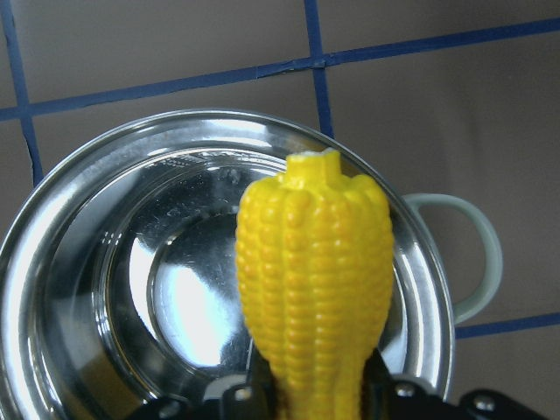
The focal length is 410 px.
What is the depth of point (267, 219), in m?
0.116
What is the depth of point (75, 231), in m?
0.234
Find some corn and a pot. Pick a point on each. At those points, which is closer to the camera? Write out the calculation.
Corn: pixel (313, 245), depth ≈ 11.2 cm
Pot: pixel (121, 315), depth ≈ 28.8 cm
Compare the depths: 11.2 < 28.8
Closer to the camera: corn
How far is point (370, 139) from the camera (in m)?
0.331
